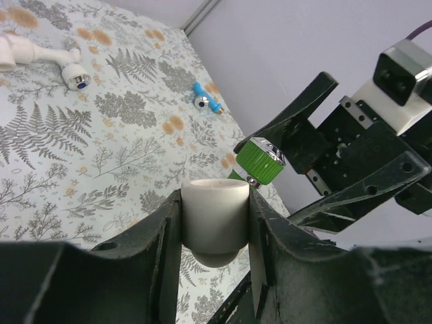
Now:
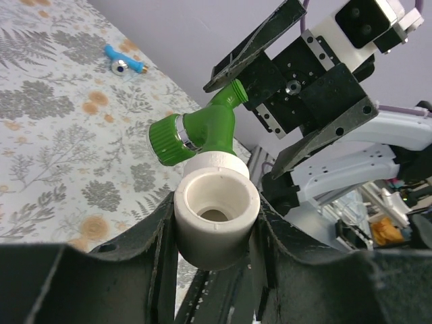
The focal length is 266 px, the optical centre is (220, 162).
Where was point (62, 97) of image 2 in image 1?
[150, 112]
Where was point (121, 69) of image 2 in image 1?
[202, 105]
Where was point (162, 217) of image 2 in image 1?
on the gripper
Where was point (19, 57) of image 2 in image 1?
[130, 72]
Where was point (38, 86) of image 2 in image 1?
[135, 97]
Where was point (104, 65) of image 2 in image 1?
[189, 98]
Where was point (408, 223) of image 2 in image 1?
out of view
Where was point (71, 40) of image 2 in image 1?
[170, 71]
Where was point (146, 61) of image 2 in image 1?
[223, 105]
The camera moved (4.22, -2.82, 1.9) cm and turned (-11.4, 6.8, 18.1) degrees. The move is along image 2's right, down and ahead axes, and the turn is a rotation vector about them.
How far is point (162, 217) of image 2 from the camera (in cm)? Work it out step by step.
Match in image 1: it moves with the camera, so can't triangulate
Depth by eye: about 10.2 cm
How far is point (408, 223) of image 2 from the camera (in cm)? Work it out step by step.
Match in image 1: out of view, so can't triangulate
Depth by eye: about 132.6 cm
